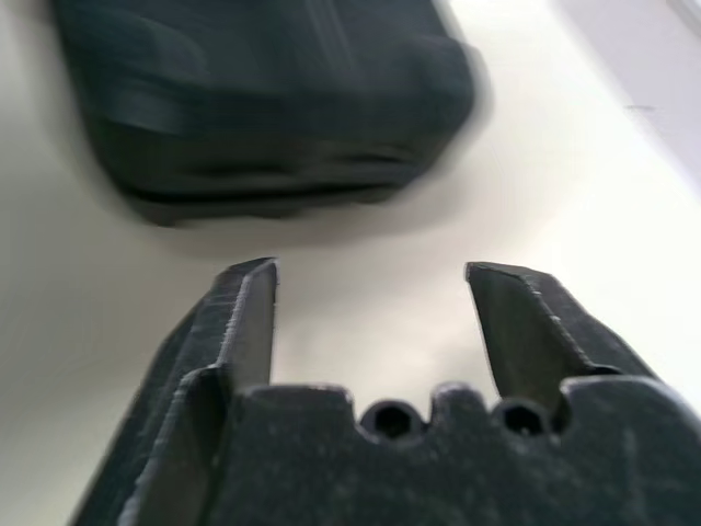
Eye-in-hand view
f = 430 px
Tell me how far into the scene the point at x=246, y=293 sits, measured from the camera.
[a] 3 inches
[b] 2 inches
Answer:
[a]
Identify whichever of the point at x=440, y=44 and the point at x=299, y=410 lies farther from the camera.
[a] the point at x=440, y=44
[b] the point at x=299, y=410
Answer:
[a]
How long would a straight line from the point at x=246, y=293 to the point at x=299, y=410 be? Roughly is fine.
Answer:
1 inch
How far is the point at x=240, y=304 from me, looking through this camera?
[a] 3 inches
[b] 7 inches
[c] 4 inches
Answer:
[a]
